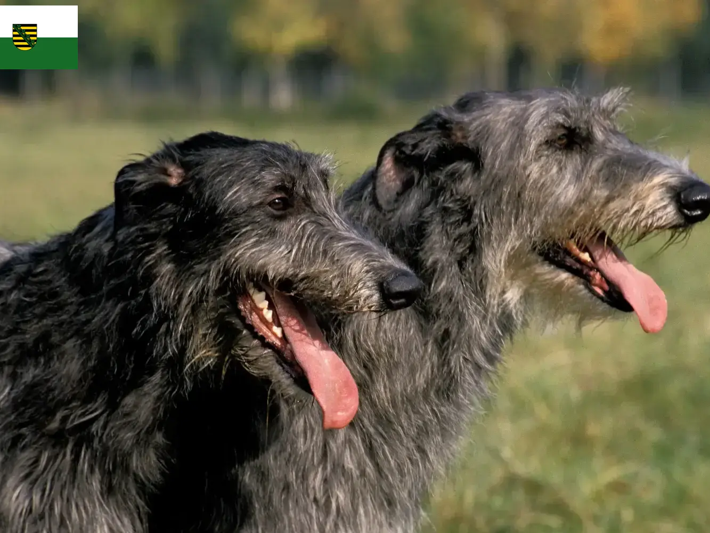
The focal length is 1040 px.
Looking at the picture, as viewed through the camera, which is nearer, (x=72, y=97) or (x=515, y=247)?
(x=515, y=247)

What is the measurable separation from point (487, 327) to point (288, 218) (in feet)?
3.64

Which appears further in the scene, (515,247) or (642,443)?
(642,443)

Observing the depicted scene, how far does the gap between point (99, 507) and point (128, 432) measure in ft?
1.01

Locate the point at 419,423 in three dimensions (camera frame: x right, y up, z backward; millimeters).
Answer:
(266, -641, -4248)

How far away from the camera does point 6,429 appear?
3.73 meters

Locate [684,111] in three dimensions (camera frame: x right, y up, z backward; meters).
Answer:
(13.90, 6.55, -43.71)

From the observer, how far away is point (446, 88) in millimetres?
50958

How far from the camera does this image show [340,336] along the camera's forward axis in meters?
4.08

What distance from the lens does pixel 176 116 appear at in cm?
4067

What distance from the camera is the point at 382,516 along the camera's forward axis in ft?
13.8

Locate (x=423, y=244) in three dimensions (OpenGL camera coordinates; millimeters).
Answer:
(278, 88, -4244)

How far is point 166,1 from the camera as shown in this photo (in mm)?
50719

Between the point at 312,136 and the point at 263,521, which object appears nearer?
the point at 263,521

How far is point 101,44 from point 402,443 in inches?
1983

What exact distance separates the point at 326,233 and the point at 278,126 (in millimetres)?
32072

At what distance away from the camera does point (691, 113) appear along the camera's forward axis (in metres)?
42.2

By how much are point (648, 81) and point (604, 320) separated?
5792cm

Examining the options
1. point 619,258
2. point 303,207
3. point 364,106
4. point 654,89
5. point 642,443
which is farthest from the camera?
point 654,89

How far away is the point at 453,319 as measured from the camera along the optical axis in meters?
4.23

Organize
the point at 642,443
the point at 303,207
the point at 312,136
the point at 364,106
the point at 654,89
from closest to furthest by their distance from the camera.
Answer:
the point at 303,207 → the point at 642,443 → the point at 312,136 → the point at 364,106 → the point at 654,89

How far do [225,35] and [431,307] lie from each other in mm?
51666

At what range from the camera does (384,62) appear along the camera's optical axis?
163ft
